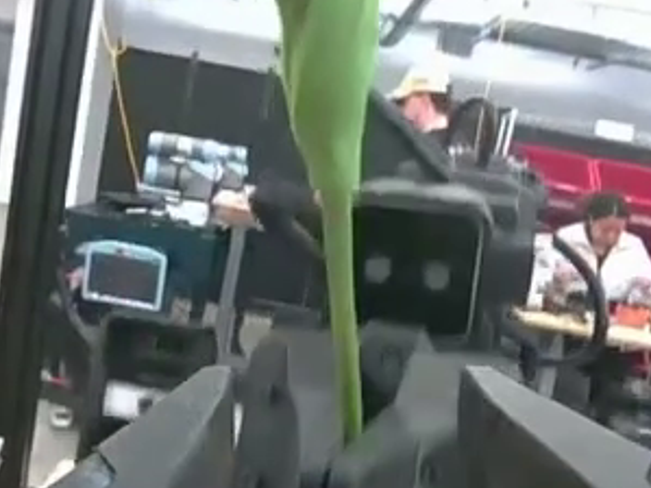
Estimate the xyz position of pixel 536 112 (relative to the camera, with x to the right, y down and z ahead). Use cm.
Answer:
(129.5, -81.2, 449.7)

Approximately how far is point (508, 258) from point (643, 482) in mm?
153

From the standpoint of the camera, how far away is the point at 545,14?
446.8 centimetres

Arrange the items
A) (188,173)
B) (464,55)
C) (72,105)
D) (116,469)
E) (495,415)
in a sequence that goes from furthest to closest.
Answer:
(464,55) > (188,173) > (72,105) > (495,415) > (116,469)

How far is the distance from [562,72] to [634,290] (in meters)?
1.729

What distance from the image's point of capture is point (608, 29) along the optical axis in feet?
14.801

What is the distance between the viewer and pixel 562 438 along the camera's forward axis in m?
0.081

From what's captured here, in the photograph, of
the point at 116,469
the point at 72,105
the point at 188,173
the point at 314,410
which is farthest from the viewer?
the point at 188,173

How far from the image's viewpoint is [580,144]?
4360 mm

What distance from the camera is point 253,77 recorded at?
434.0 cm

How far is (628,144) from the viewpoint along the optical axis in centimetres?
435.4

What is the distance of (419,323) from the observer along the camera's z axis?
0.735ft

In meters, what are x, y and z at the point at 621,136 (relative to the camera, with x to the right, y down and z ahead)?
(1.816, -0.661, 4.506)

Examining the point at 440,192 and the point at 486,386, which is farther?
the point at 440,192

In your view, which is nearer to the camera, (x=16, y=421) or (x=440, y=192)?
(x=440, y=192)

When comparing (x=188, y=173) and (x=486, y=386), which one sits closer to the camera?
(x=486, y=386)

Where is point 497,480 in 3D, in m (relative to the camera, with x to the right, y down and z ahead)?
(0.022, 0.030, 0.090)

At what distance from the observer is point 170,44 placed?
4.525 meters

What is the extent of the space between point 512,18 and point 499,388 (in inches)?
185.77

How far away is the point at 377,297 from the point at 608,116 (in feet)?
15.380

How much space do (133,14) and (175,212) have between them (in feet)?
7.681

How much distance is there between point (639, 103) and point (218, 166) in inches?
116.82

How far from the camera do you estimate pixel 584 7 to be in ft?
14.697
